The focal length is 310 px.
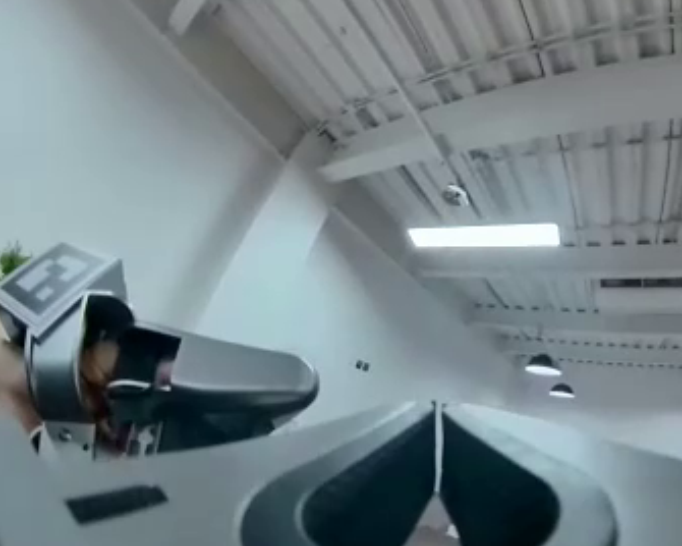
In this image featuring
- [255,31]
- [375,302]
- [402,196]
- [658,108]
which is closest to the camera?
[658,108]

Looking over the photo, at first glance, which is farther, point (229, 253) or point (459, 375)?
point (459, 375)

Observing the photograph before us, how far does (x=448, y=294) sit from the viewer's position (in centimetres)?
446.7

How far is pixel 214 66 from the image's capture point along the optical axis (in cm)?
215.5

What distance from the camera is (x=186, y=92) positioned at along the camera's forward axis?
215.9 centimetres

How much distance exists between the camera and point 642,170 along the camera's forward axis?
1394mm

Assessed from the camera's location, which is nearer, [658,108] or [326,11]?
[658,108]

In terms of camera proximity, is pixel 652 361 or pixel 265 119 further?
pixel 652 361

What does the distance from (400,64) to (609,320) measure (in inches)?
174.18

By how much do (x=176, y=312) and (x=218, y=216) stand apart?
76.6cm

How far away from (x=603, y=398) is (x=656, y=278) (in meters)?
3.695

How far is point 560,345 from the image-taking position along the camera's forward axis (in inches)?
182.81

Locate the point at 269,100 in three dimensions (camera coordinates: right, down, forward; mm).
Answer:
(-676, -1442, 2478)

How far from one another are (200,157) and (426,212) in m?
2.181

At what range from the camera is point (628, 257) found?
2.045 m

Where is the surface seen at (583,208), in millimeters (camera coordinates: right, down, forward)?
(2028, -531, 2019)

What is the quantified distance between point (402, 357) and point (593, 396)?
4.154m

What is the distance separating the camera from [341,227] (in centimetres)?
323.9

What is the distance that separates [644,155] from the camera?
1301 mm

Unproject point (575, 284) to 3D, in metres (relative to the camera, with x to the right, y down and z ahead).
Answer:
(2.871, 0.202, 3.083)

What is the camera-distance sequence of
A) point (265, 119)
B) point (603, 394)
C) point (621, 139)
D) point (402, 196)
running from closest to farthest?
point (621, 139) → point (265, 119) → point (402, 196) → point (603, 394)

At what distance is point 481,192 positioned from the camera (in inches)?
96.00

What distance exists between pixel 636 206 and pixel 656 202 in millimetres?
176
